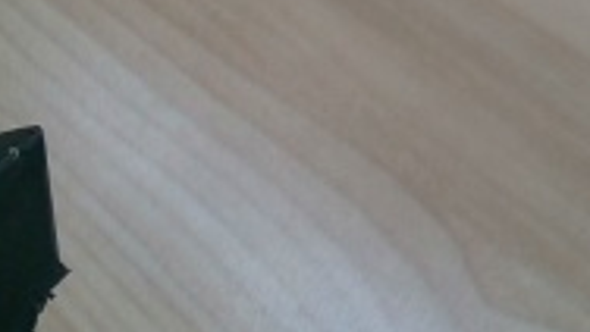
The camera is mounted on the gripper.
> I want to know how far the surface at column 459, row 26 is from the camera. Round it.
21 centimeters
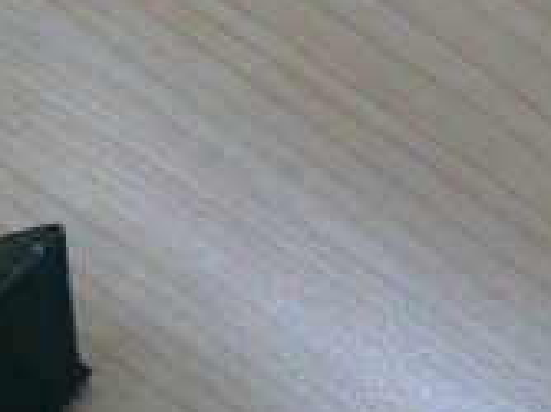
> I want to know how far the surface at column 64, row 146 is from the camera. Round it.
12 centimeters
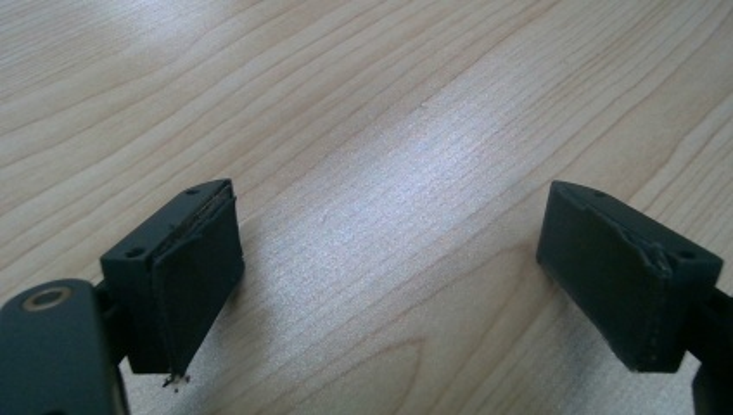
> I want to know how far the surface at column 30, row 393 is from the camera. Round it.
5 centimeters
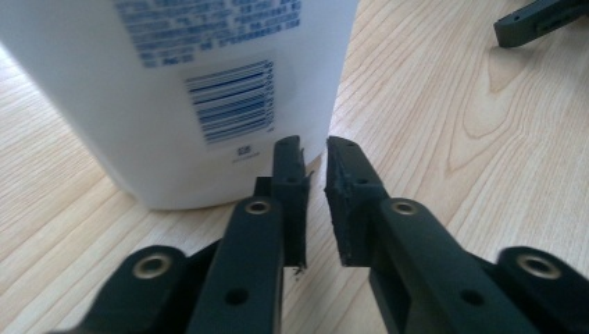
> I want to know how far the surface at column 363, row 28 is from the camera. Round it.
21 centimeters
